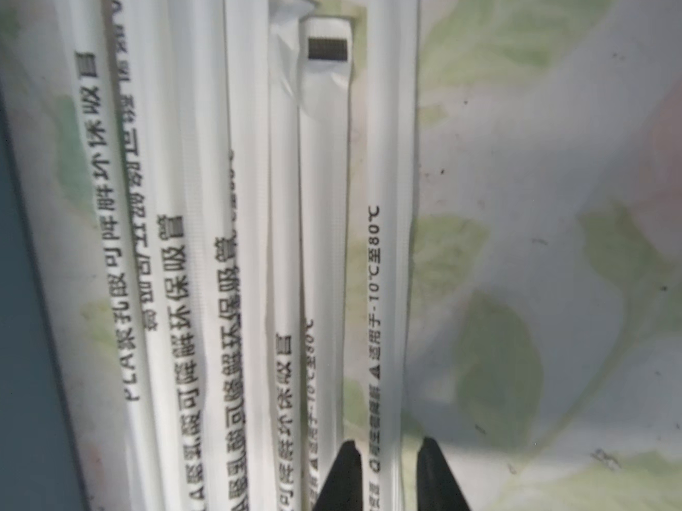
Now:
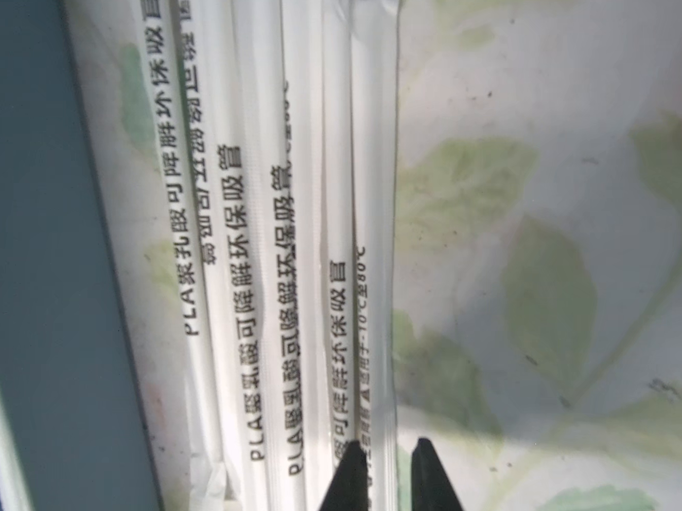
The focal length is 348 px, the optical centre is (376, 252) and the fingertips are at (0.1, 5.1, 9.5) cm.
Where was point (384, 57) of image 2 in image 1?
[334, 131]
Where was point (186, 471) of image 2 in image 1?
out of view
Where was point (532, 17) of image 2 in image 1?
[486, 99]
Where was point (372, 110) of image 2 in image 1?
[321, 186]
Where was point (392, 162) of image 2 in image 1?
[343, 235]
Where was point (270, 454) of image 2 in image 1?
out of view
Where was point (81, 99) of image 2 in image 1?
[11, 149]
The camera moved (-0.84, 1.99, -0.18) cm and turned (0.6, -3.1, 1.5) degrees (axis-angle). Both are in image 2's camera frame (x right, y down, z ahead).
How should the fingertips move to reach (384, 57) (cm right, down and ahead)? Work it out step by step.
Same point in image 1: (334, 131)
Lens distortion: small
With the camera's turn undone = (334, 131) rotated by (-0.6, 3.1, -1.5) degrees = (350, 137)
Shift in y = 137 - 57 = 80 px
Pixels from centre = 137 - 252 = -115 px
Depth = (focal length × move down - pixels from centre × move ahead) / shift = (348 × 1.99 - (-115) × (-0.18)) / 80 = (692.52 - 20.7) / 80 = 671.82 / 80 = 8.4 cm
Right of the camera ≈ 0.2 cm
Down from the camera ≈ -4.4 cm
From the fingertips = (right, down, depth) - fingertips = (0.2, -4.4, 8.4) - (0.1, 5.1, 9.5) = (0.1, -9.5, -1.1) cm
Would the fingertips close on that exact spot? no
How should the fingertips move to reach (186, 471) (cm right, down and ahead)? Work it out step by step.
Same point in image 1: out of view, so can't triangulate
Depth ≈ 12.5 cm
Right of the camera ≈ -6.9 cm
Down from the camera ≈ 7.4 cm
From the fingertips = (right, down, depth) - fingertips = (-6.9, 7.4, 12.5) - (0.1, 5.1, 9.5) = (-7.0, 2.3, 3.0) cm
Would the fingertips close on that exact spot? no
